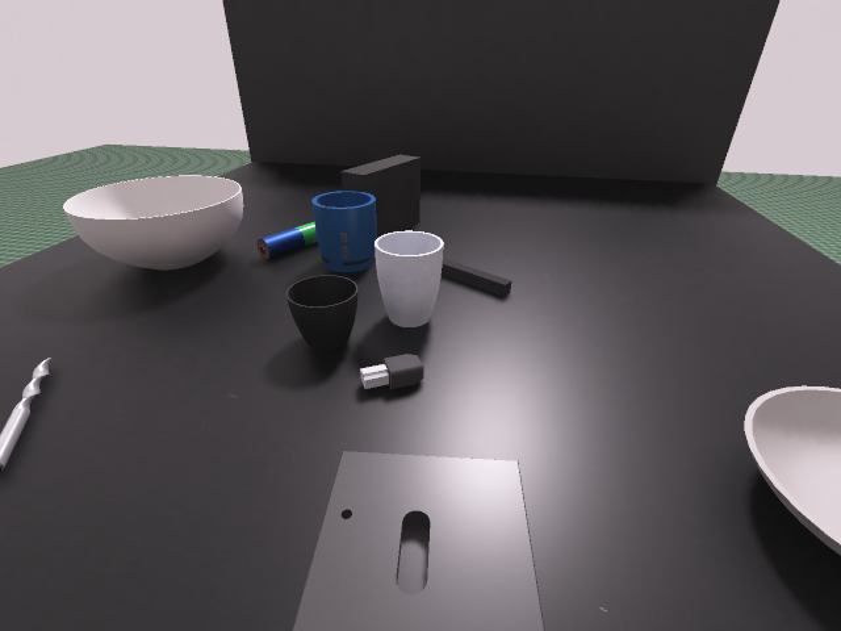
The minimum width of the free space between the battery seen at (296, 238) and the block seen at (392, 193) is 0.8 inches.
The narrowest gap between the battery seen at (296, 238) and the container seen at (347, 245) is 1.1 inches.
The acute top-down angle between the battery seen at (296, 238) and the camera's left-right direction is 51 deg.
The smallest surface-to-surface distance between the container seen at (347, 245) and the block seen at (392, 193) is 0.3 inches.
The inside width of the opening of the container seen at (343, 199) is 1.9 inches.
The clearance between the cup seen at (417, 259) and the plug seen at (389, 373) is 1.8 inches.
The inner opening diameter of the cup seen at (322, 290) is 1.8 inches.
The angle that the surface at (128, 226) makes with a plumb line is 2 deg.
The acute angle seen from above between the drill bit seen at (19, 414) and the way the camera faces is 23 deg.
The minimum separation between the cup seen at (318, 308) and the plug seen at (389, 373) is 1.5 inches.
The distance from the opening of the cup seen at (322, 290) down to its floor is 1.4 inches.
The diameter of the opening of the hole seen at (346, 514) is 0.2 inches.
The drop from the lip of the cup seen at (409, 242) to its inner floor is 2.2 inches.
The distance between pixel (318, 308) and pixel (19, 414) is 6.5 inches.
